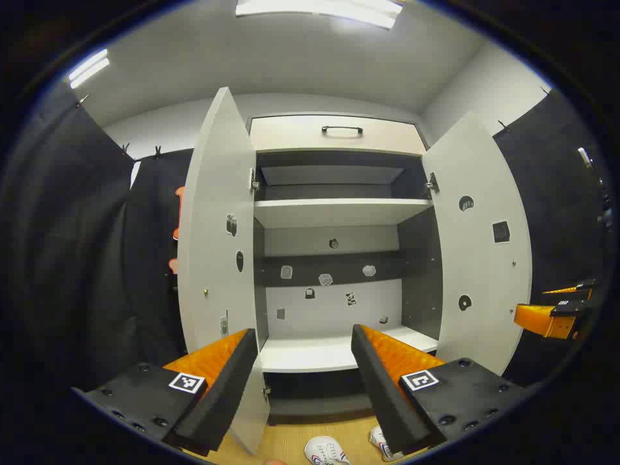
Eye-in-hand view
The camera is separated from the shoe cabinet near 335,213 by 58.5 cm.
Checking the dark handle near 341,128 against point 170,168, the farther from the camera turns out to be point 170,168.
The estimated depth of point 228,321 from the camera is 28.0 cm.
Measured from the camera, point 266,253 is 68.0 cm away.
